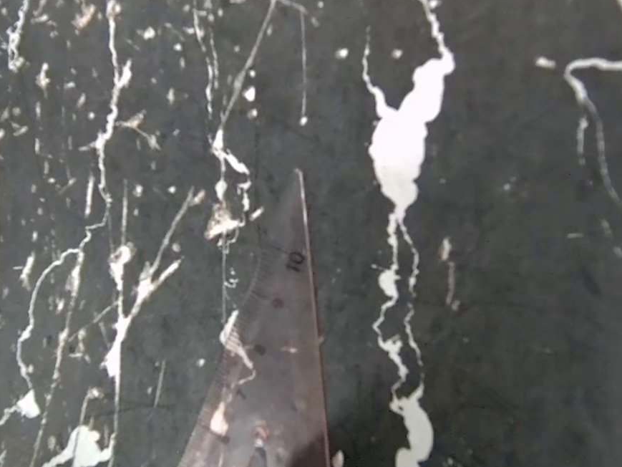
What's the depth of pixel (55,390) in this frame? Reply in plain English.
4.1 in.
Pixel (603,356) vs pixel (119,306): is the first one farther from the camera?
no
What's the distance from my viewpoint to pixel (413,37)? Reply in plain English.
Looks like 3.4 in.
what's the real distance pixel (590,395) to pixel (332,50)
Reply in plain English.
Approximately 2.8 in.
